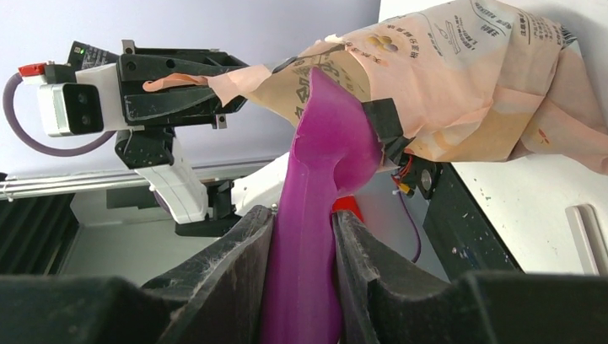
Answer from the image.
**Question:** What distance separates the point at (x=98, y=247) from the camera?
**Answer:** 3501 mm

**Question:** camera distance: the point at (x=98, y=34) less than the point at (x=357, y=228)? Yes or no?
**Answer:** no

**Question:** What distance is the point at (x=76, y=247) from the camera at?
**Answer:** 3500 mm

**Question:** Please compute the straight-line distance between the point at (x=341, y=276) and the point at (x=357, y=228).
**Answer:** 21 mm

**Question:** What distance separates the point at (x=341, y=276) from the camera?
**Answer:** 95 mm

**Question:** Does the point at (x=411, y=14) appear closer to the camera than the point at (x=443, y=183) in this picture? Yes or no?
**Answer:** yes

